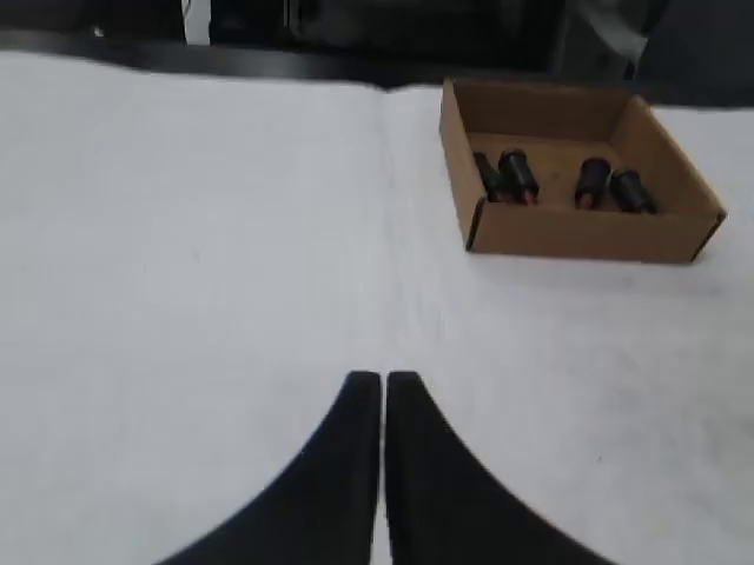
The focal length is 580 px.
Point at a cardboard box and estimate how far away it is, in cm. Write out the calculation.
Location: (583, 236)
Endpoints: (446, 164), (703, 179)
Size in pixels = √((703 - 446)² + (179 - 164)²) = 257 px
Real size ≈ 16.4 cm
Distance = focal length · real size / size in pixels = 580 · 16.4 / 257 = 37.0 cm
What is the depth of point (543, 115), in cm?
47.0
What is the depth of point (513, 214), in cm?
34.1
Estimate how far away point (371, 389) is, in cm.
10.5
